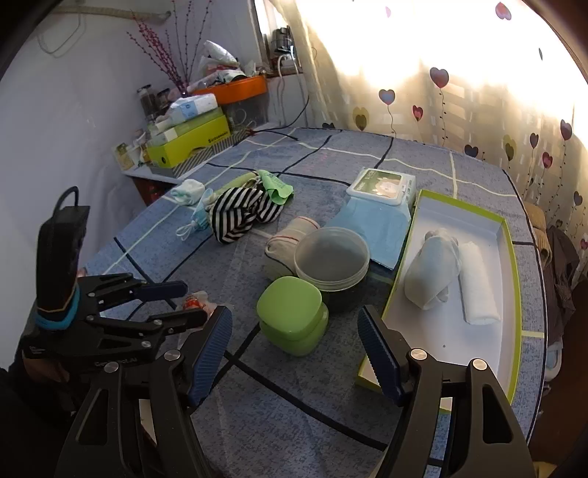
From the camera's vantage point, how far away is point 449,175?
1.230ft

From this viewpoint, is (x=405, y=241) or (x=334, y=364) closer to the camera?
(x=334, y=364)

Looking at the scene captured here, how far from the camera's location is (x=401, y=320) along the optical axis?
7.81 inches

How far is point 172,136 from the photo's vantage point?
0.552 metres

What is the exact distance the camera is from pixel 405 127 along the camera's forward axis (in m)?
0.520

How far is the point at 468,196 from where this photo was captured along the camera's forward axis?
31.6 cm

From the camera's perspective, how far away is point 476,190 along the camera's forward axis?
0.327 metres

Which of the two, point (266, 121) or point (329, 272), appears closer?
point (329, 272)

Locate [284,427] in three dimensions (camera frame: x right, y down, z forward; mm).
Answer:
(-8, 150, 149)

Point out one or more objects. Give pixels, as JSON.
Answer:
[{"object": "curtain", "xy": [478, 92]}, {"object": "box", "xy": [515, 331]}]

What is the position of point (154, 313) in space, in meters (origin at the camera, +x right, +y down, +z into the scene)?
(-0.181, 0.083, 0.248)

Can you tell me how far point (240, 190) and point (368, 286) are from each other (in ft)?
0.710

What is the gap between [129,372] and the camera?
0.199ft

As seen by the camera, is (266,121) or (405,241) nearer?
(405,241)

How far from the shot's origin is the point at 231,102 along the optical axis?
650mm

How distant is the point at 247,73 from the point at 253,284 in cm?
81.4

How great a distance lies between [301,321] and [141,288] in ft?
0.526

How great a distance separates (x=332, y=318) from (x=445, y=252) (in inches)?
5.26
